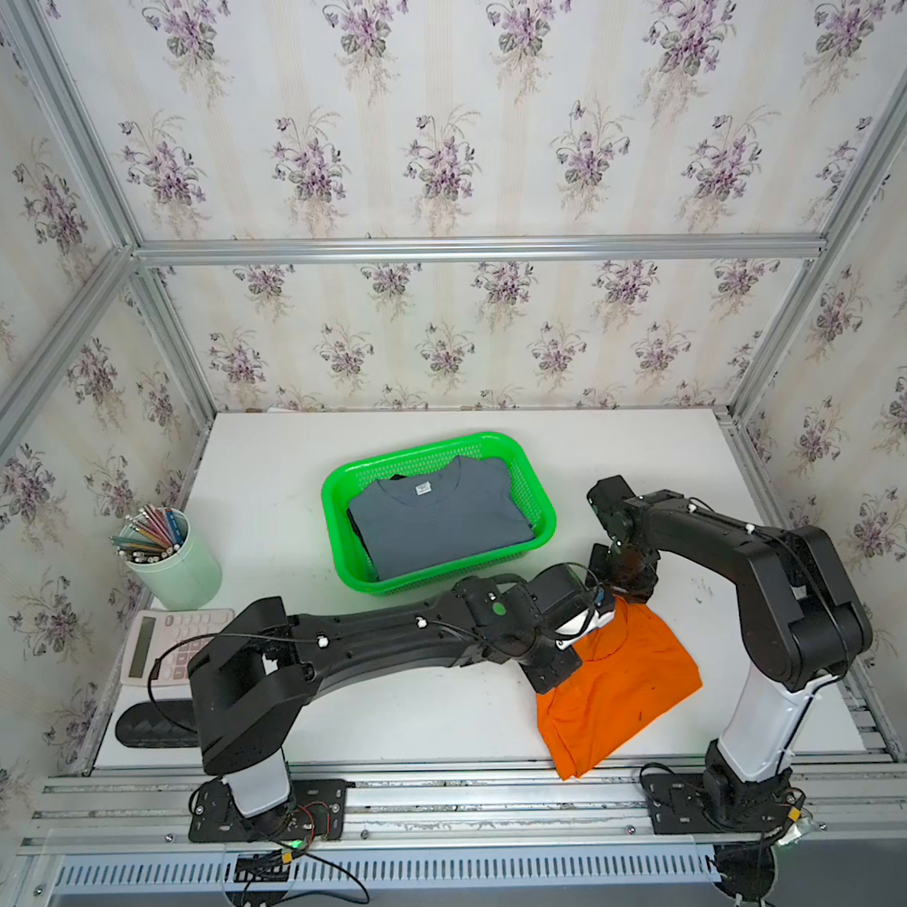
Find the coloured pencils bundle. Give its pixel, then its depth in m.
(156, 534), 0.883 m
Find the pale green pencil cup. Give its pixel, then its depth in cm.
(160, 545), 89.2 cm
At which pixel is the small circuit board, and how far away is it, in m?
(263, 867), 0.730 m
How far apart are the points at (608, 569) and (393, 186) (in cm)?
70.9
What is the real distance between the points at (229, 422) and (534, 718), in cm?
89.0
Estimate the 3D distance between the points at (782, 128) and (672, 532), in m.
0.664
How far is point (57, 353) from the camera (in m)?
0.759
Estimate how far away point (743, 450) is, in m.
1.201
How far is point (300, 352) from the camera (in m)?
1.164
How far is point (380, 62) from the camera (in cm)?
78.6
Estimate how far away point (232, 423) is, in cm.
124.3
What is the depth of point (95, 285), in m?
0.866
